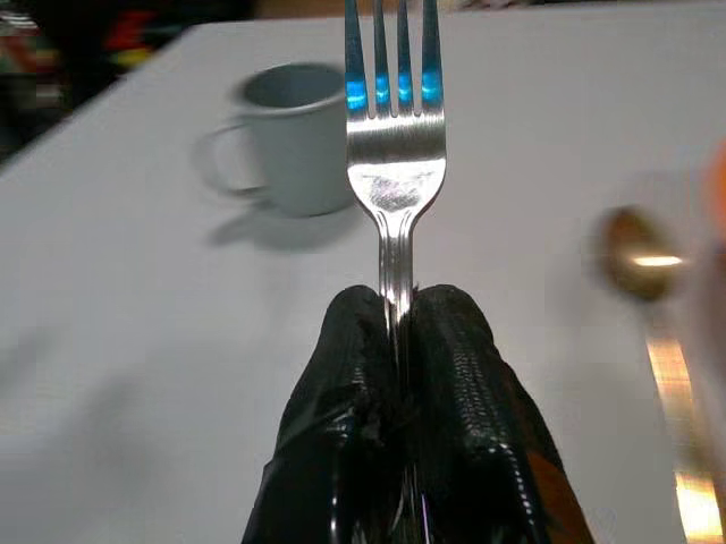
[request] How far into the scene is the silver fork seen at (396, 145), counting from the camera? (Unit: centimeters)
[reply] 11.6 cm
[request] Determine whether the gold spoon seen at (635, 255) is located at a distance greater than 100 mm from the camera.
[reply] yes
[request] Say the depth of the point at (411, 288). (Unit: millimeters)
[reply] 103 mm
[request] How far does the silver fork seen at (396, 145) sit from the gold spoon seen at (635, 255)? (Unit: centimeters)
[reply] 17.9 cm
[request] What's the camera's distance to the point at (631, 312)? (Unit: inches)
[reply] 9.2 in
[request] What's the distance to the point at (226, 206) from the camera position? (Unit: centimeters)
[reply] 33.2 cm
